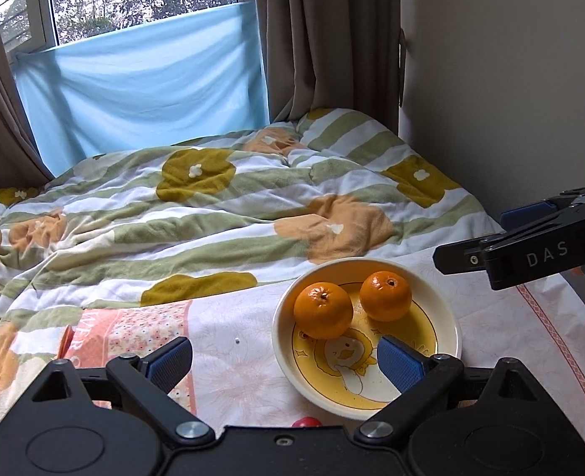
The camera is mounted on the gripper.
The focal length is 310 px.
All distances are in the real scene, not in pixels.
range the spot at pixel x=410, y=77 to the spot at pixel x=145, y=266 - 132 centimeters.
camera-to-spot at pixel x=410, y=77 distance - 122 centimeters.
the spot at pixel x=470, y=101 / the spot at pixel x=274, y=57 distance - 77 centimeters.
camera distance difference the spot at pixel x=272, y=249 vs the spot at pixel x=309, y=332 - 39 centimeters.
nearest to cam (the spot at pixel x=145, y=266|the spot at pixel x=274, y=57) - The spot at pixel x=145, y=266.
